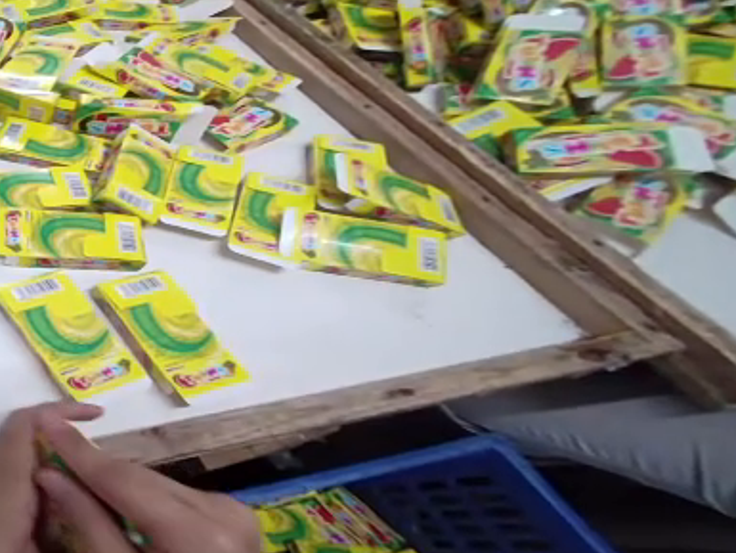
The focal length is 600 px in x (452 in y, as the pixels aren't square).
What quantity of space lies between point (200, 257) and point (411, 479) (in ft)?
1.989

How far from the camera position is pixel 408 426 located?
3.648 feet

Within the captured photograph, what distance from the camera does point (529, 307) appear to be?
65.4cm

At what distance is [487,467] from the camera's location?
0.903m

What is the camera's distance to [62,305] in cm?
39.9

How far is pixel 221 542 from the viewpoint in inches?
9.09

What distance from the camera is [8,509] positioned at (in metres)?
0.237

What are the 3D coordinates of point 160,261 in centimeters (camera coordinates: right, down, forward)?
(-12.3, -1.1, 48.4)

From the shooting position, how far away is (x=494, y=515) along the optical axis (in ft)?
3.006

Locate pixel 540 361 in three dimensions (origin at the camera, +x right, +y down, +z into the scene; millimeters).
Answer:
(98, 74, 575)

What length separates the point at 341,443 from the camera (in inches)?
42.42

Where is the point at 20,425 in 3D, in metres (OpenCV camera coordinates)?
(-0.123, 0.092, 0.248)

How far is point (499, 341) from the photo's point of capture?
1.977ft
